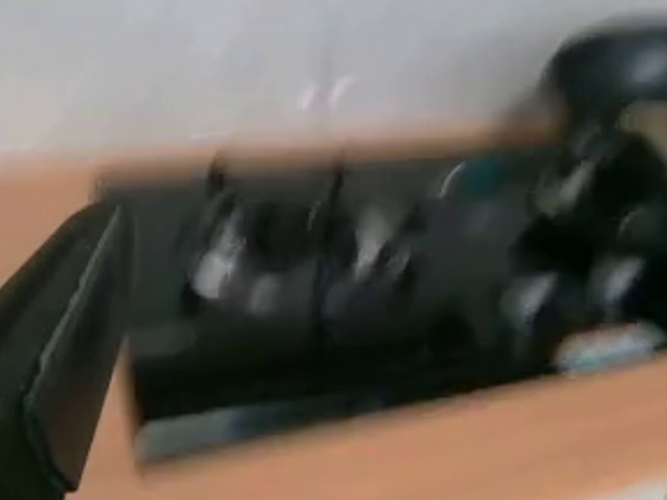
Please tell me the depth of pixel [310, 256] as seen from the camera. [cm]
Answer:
About 62.0 cm
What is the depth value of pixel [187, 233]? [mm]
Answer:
About 639 mm
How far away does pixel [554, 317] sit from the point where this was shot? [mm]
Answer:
About 584 mm
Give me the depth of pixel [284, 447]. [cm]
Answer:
About 46.3 cm
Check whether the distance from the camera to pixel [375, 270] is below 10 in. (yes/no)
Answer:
No
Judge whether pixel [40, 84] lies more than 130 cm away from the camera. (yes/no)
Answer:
No
